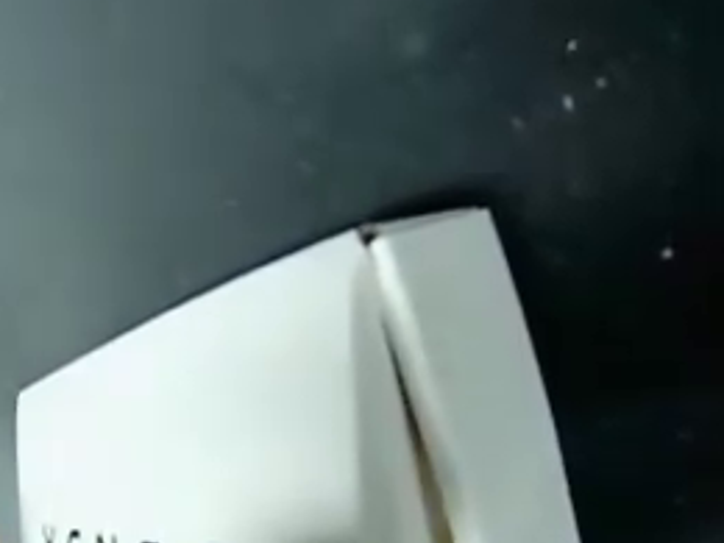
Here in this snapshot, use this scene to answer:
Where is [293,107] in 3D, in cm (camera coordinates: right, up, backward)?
(-1.6, 4.3, -14.5)

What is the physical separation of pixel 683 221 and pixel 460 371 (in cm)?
5.2

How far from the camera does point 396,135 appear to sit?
131mm

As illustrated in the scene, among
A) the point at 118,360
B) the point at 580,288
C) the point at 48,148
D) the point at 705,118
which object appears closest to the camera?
the point at 705,118

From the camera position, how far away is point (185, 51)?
0.161 metres

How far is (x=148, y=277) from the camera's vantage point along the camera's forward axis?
19.8 centimetres

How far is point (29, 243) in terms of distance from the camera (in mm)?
252

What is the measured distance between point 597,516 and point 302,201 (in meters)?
0.106

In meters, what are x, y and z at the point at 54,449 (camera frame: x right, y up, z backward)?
(-0.107, -0.057, -0.176)

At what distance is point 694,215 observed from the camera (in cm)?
9.7

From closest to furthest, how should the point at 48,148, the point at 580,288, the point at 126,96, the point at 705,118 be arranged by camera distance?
the point at 705,118 < the point at 580,288 < the point at 126,96 < the point at 48,148

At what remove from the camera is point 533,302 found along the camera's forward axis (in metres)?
0.121

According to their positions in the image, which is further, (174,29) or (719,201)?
(174,29)

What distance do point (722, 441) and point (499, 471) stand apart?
0.161ft

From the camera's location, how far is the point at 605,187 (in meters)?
0.107

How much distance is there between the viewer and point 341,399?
0.097 m

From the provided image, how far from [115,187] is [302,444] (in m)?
0.140

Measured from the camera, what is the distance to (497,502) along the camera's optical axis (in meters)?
0.103

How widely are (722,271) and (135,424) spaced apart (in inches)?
5.40

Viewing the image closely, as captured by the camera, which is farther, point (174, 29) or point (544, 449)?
point (174, 29)

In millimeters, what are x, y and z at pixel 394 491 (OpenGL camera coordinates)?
(6, -37, -95)

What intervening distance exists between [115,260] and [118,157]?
0.041 meters

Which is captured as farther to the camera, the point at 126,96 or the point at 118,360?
the point at 126,96
